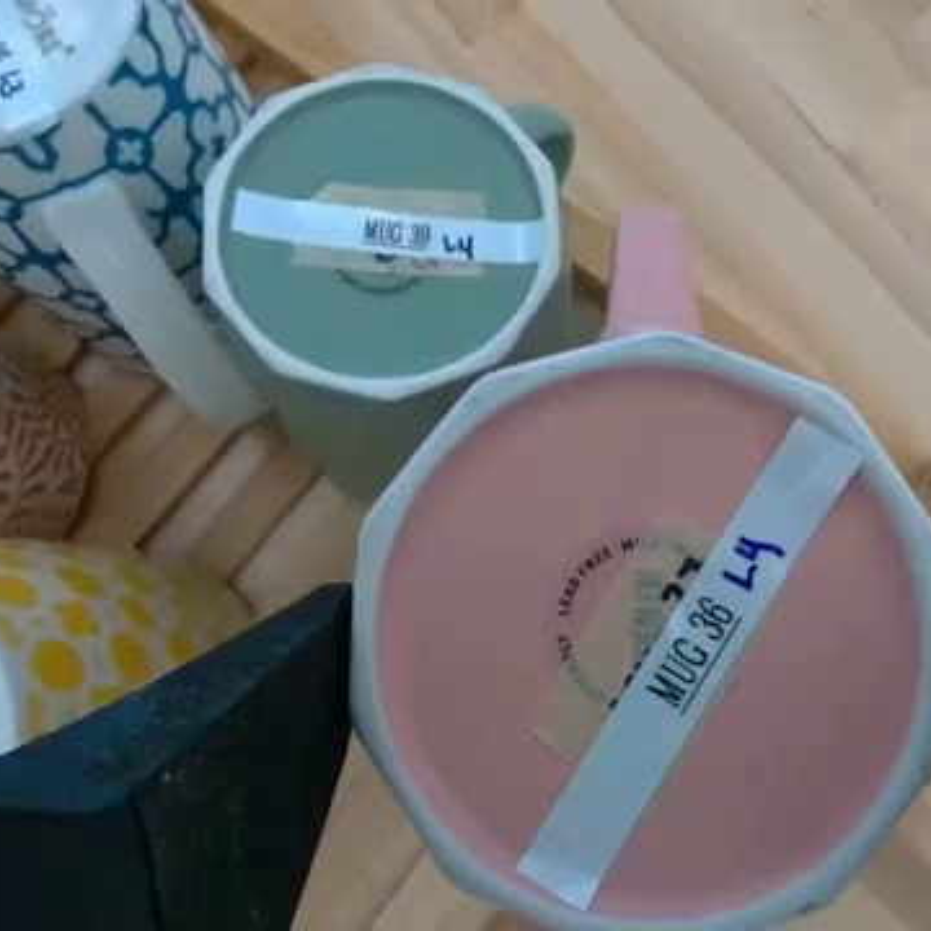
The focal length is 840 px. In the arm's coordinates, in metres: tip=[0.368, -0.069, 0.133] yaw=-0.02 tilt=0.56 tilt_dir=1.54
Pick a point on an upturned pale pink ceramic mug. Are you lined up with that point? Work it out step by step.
Upturned pale pink ceramic mug: at (655, 645)
Going straight down, the gripper lands at: (655, 615)
Error right in the image ≈ -0.001 m
Error up in the image ≈ -0.004 m
Image right, in the arm's axes = (cos(yaw), sin(yaw)) = (cos(-0.02), sin(-0.02)) = (1.000, -0.020)
Image up, in the arm's axes = (-sin(yaw), cos(yaw)) = (0.020, 1.000)
Move = error right × image right + error up × image up = -0.001 × (1.000, -0.020) + (-0.004) × (0.020, 1.000) = (-0.001, -0.004) m
Target = tip + move = (0.368, -0.069) + (-0.001, -0.004) = (0.367, -0.073) m
Length of the move = √((-0.001)² + (-0.004)²) = 0.004 m
Lined up (within 0.02 m)? 0.004 < 0.02, so yes
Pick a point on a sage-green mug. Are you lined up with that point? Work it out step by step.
Sage-green mug: at (386, 246)
Going straight down, the gripper lands at: (655, 615)
Error right in the image ≈ -0.045 m
Error up in the image ≈ 0.069 m
Image right, in the arm's axes = (cos(yaw), sin(yaw)) = (cos(-0.02), sin(-0.02)) = (1.000, -0.020)
Image up, in the arm's axes = (-sin(yaw), cos(yaw)) = (0.020, 1.000)
Move = error right × image right + error up × image up = -0.045 × (1.000, -0.020) + 0.069 × (0.020, 1.000) = (-0.044, 0.070) m
Target = tip + move = (0.368, -0.069) + (-0.044, 0.070) = (0.324, 0.001) m
Length of the move = √((-0.044)² + 0.070²) = 0.083 m
Lined up (within 0.02 m)? 0.083 ≥ 0.02, so no
